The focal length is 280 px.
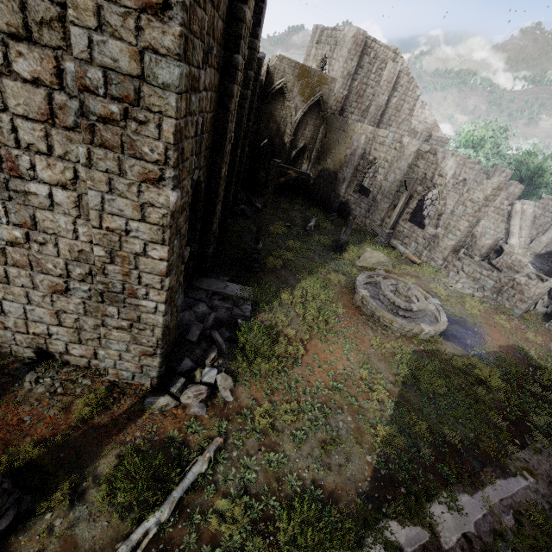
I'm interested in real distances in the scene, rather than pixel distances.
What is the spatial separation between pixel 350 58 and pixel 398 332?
23034 mm

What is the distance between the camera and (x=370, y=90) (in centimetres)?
2534

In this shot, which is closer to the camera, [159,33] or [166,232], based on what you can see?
[159,33]

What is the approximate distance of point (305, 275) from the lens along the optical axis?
1300 centimetres

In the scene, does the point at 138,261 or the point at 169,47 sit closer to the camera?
the point at 169,47

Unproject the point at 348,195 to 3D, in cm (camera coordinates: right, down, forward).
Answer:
(618, -692, 2369)

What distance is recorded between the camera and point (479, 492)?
21.5ft

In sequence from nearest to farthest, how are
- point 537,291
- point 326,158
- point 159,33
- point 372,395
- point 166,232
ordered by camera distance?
point 159,33 → point 166,232 → point 372,395 → point 537,291 → point 326,158

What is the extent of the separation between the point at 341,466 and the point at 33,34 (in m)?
9.21

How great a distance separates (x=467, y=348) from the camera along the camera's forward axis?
1112 cm

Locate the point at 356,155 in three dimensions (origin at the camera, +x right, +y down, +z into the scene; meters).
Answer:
(6.48, -9.67, 22.17)

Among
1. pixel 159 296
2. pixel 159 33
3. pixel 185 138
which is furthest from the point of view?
pixel 159 296

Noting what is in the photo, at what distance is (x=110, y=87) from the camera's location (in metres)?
3.59

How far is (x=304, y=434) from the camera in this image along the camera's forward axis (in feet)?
22.1

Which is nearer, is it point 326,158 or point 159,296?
point 159,296

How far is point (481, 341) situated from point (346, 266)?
6.81m

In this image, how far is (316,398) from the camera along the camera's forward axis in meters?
7.62

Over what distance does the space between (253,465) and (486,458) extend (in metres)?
6.33

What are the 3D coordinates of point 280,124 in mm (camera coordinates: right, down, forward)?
(390, -12460, 22719)

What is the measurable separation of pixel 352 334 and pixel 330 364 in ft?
6.47

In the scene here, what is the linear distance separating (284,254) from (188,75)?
35.7ft

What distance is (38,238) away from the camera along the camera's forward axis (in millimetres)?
5082

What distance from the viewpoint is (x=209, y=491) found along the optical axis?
5.36 m
